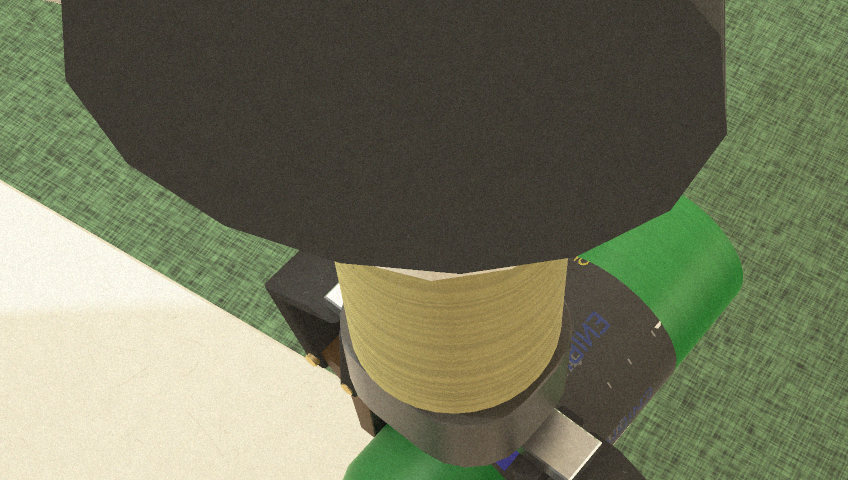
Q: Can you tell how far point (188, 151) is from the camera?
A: Around 0.6 feet
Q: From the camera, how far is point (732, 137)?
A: Around 5.5 feet
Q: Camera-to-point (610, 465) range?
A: Around 1.1 feet
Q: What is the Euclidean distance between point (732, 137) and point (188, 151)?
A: Around 5.1 feet
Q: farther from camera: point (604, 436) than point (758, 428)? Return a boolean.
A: False
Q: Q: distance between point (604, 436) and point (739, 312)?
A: Around 3.9 feet
